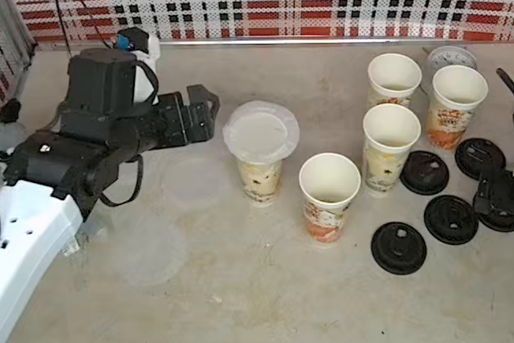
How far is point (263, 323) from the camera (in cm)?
86.8
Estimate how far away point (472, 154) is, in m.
1.043
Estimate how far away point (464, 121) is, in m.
0.958
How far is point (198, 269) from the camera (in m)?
0.924
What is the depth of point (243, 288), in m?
0.902
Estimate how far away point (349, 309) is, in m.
0.879
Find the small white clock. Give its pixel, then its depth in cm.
(445, 55), 115.8 cm
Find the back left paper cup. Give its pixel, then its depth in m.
(394, 76), 0.994 m
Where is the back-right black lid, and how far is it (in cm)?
(476, 158), 102.9 cm
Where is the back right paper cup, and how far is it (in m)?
(458, 89), 0.978 m
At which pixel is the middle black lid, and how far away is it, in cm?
(450, 221), 94.9 cm
